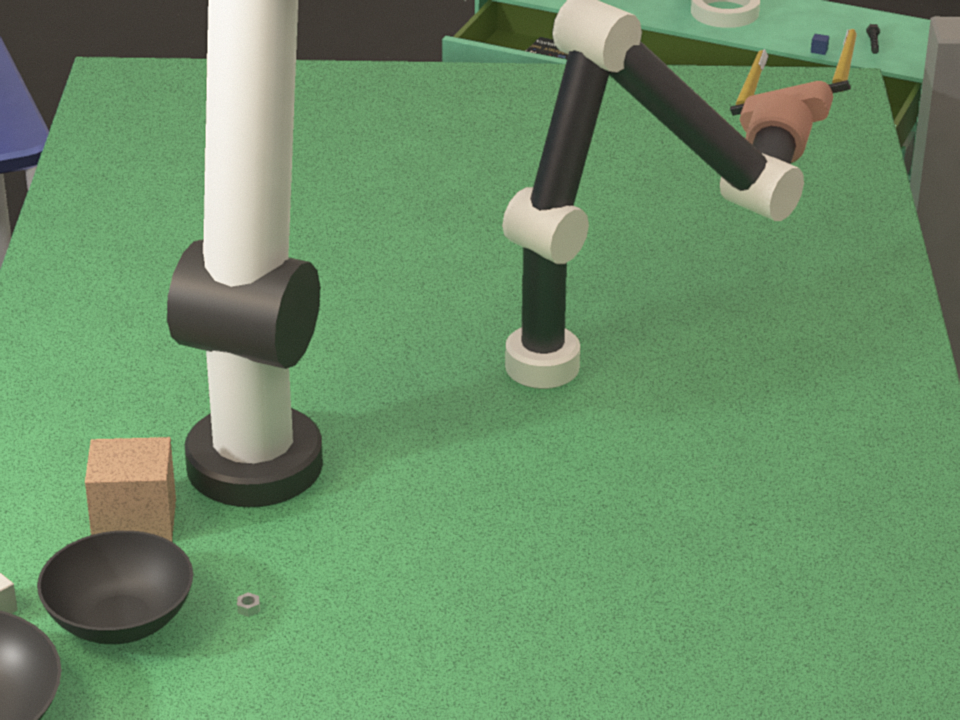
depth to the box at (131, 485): 2.15 m.
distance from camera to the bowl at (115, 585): 2.13 m.
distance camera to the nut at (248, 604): 2.12 m.
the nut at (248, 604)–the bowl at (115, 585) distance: 0.12 m.
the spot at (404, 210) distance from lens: 2.69 m.
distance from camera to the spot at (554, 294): 2.35 m.
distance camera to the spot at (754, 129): 2.43 m.
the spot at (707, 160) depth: 2.34 m.
